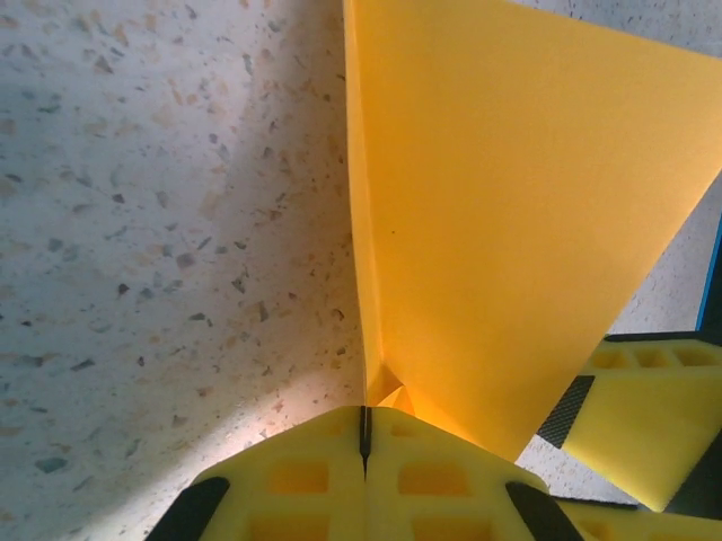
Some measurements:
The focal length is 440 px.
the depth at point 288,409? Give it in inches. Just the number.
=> 4.2
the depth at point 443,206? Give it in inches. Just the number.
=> 3.8
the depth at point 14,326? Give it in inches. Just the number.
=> 2.6
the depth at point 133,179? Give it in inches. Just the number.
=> 2.9
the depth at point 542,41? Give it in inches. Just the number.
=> 3.2
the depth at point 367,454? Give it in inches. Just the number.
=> 2.8
